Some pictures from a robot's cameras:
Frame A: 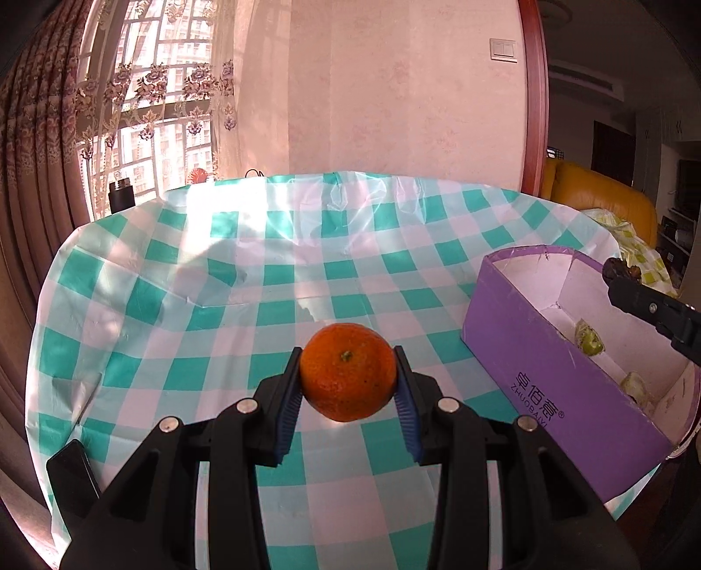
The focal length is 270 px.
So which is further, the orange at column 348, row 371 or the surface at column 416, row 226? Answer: the surface at column 416, row 226
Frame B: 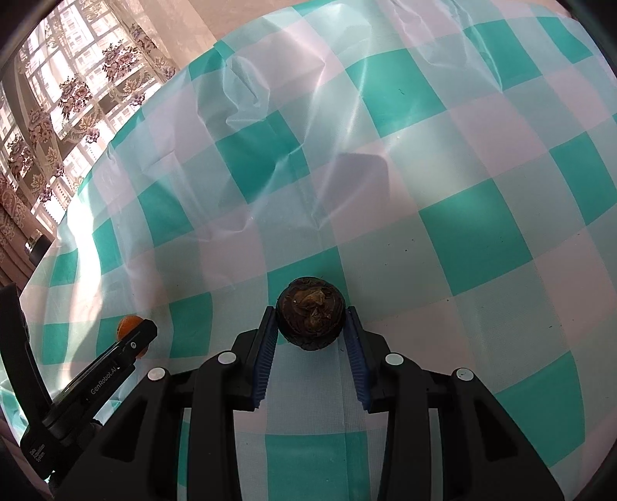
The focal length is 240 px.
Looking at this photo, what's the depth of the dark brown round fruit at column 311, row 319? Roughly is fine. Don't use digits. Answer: ten centimetres
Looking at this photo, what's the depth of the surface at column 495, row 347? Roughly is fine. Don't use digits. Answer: eight centimetres
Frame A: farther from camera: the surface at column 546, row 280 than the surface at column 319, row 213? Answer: nope
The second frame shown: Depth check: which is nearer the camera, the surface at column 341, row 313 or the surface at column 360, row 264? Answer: the surface at column 341, row 313
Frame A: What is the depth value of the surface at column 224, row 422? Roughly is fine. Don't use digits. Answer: six centimetres
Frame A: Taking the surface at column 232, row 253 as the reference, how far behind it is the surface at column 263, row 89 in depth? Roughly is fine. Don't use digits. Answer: thirty-four centimetres
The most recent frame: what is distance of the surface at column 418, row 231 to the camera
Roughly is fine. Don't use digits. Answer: thirteen centimetres
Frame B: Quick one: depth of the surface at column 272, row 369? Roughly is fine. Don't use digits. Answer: thirteen centimetres
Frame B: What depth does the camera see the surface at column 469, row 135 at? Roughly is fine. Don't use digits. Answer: twelve centimetres
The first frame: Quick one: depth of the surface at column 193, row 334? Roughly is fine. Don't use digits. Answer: thirty-four centimetres
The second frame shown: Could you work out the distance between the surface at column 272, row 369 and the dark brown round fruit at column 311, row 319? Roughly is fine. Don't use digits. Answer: five centimetres
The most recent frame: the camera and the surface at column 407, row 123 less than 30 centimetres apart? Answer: yep
